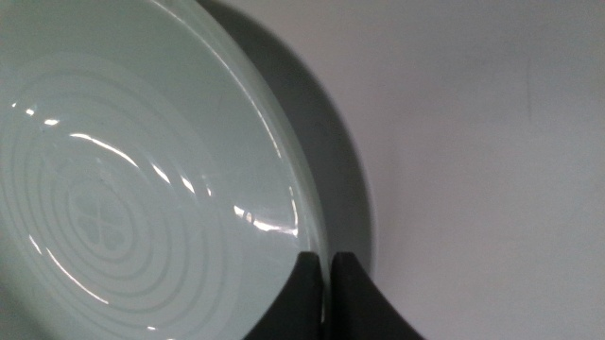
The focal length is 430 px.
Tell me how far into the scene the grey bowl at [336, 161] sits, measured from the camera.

The depth is 17.6 centimeters.

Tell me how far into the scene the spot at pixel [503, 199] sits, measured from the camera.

The depth is 15.9 centimeters.

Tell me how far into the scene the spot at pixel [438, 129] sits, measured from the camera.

The depth is 16.2 centimeters.

